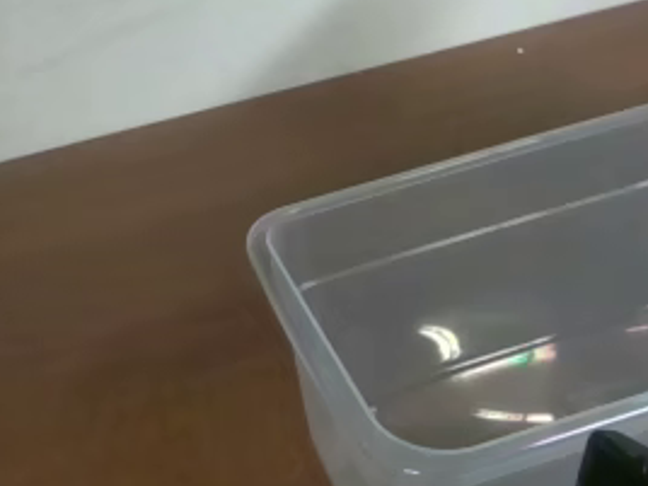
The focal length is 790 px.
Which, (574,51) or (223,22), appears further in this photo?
(574,51)

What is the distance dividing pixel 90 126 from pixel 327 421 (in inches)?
16.77

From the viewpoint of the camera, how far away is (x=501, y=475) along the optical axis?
0.199 m

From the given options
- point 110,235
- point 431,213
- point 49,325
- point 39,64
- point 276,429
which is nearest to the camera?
point 431,213

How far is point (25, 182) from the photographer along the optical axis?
0.553 m

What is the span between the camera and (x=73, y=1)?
0.544 metres

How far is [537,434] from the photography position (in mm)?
201

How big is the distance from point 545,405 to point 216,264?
188mm

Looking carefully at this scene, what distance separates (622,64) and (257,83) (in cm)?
27.0

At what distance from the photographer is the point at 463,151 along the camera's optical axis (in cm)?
52.1

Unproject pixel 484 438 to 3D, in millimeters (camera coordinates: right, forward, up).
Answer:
(61, 324, -76)

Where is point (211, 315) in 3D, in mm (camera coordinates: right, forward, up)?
(-59, 402, -37)

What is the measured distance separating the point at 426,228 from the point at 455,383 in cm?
7.4

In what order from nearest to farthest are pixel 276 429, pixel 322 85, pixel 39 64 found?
pixel 276 429 < pixel 39 64 < pixel 322 85

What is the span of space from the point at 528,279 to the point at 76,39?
1.240ft

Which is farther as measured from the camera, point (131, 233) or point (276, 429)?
point (131, 233)

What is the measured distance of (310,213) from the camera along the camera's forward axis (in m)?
0.293

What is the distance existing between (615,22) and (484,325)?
0.424 m

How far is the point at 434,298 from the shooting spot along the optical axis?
1.104ft

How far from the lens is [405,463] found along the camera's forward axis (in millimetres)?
199

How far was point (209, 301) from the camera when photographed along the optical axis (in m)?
0.414

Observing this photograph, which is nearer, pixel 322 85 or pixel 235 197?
pixel 235 197

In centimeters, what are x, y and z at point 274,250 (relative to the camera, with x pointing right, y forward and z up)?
(-1.9, 28.9, -0.2)
